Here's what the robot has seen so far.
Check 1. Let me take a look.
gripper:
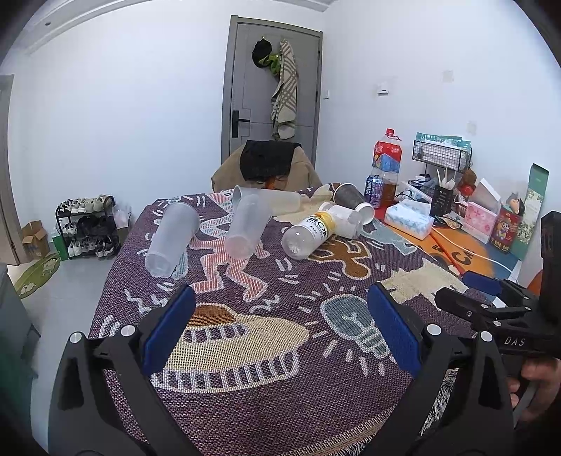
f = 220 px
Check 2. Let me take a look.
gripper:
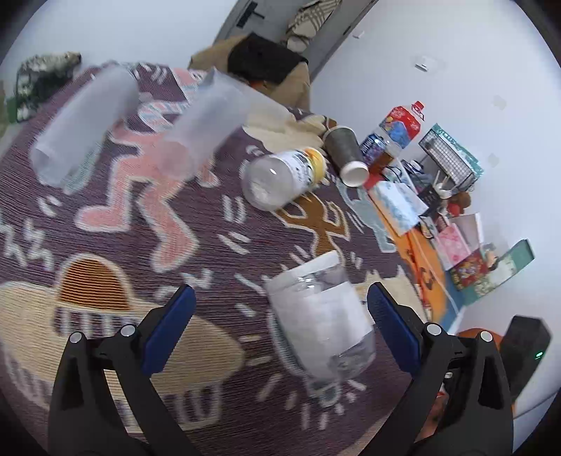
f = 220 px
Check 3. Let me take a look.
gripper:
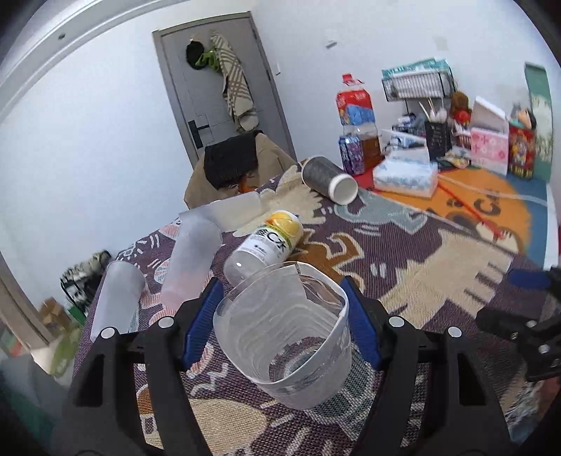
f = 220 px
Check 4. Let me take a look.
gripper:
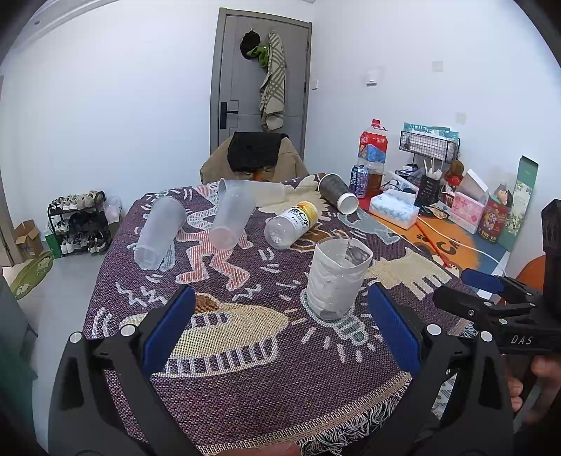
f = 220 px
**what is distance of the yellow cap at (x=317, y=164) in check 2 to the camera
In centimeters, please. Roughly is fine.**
about 29 cm

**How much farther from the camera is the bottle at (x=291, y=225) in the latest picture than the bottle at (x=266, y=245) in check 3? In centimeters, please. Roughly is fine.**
13 cm

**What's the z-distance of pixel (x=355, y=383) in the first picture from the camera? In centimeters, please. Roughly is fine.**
about 18 cm

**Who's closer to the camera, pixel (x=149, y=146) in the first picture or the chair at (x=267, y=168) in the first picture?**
the chair at (x=267, y=168) in the first picture

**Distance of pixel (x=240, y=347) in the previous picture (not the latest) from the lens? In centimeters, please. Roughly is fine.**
about 12 cm

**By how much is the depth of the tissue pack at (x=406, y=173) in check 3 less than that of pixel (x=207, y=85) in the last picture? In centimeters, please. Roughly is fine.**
105 cm

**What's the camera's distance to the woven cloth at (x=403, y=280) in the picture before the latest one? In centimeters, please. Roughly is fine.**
about 22 cm

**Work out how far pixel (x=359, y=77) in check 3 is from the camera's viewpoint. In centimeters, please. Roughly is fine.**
about 87 cm

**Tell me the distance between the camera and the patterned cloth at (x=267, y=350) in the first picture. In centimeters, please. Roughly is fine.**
about 22 cm

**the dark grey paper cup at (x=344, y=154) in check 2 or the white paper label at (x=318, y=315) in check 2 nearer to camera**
the white paper label

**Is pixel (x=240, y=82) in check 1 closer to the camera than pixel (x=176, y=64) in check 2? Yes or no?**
no

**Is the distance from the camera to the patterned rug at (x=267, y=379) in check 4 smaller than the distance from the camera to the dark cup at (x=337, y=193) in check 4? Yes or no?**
yes

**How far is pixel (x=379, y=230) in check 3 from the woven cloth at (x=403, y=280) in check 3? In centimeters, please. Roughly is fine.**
about 12 cm

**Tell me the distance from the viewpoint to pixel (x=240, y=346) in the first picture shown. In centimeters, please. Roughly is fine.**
about 23 cm

